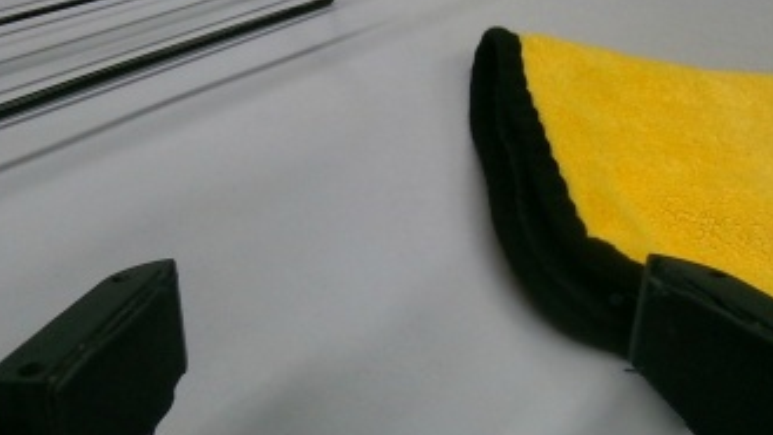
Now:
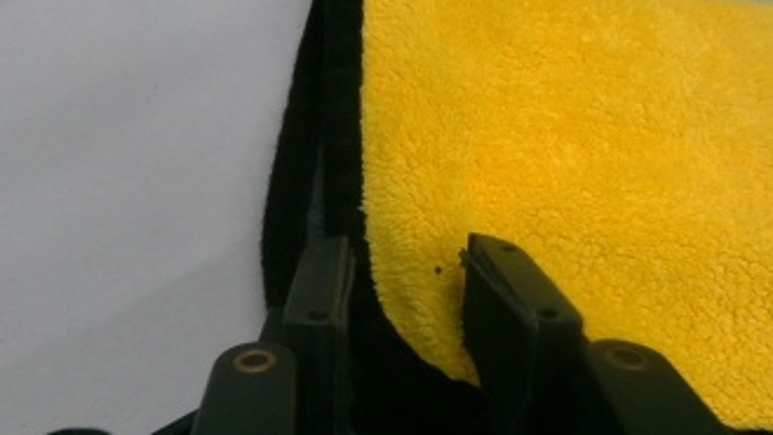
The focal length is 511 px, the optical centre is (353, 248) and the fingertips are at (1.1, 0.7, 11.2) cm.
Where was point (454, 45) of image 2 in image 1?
[585, 103]
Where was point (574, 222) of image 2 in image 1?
[692, 203]
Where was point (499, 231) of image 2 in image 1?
[643, 209]
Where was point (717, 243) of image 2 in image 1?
out of view
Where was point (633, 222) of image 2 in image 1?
[732, 203]
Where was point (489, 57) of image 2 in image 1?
[607, 110]
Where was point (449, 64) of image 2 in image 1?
[585, 113]
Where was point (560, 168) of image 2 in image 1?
[672, 173]
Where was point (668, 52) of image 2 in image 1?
[724, 106]
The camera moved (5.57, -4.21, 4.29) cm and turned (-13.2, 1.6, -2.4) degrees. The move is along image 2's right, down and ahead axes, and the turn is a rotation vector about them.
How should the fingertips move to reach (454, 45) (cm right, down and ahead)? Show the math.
Match in image 1: (585, 103)
Lens distortion: small
Corrected for the turn = (585, 103) rotated by (13.2, -1.6, 2.4) degrees = (598, -22)
Parallax in x = 598 − 454 = 144 px
Pixels from centre = 598 − 353 = 245 px
Depth = (focal length × move right − pixels from centre × move ahead) ÷ parallax = (511 × 5.57 − 245 × 4.29) ÷ 144 = (2846.27 − 1051.05) ÷ 144 = 1795.22 ÷ 144 = 12.5 cm
Right of the camera = (x − centre x) × depth ÷ focal length = (454 − 353) × 12.5 ÷ 511 = 2.5 cm
Down from the camera = (y − centre y) × depth ÷ focal length = (45 − 248) × 12.5 ÷ 511 = -5.0 cm
Offset = (right, down, depth) − fingertips = (2.5, -5.0, 12.5) − (1.1, 0.7, 11.2) = (1.4, -5.7, 1.3) cm
If I closed now, would that point be between the fingertips? no
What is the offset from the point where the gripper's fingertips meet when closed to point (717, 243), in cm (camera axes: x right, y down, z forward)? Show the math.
Match in image 1: out of view, so can't triangulate
Estimated depth ≈ 12.8 cm
Right of the camera ≈ 9.3 cm
Down from the camera ≈ -0.1 cm
Offset = (right, down, depth) − fingertips = (9.3, -0.1, 12.8) − (1.1, 0.7, 11.2) = (8.2, -0.8, 1.6) cm
If I closed now, would that point be between the fingertips? no
